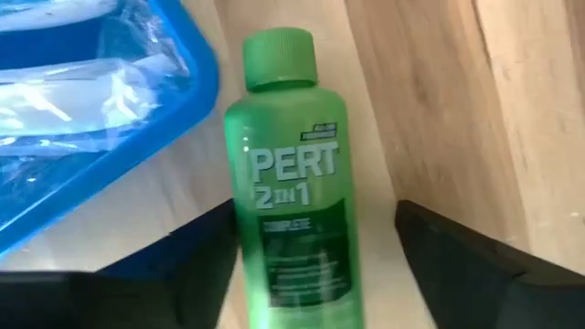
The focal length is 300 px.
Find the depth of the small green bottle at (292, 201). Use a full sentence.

Relative to the camera, the small green bottle at (292, 201) sits at a depth of 3.2 in.

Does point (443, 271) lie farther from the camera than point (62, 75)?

Nope

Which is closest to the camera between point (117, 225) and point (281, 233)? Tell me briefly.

Depth-wise, of point (117, 225) and point (281, 233), the nearer is point (281, 233).

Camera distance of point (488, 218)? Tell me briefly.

The camera's distance to point (488, 218) comes out to 4.3 in.

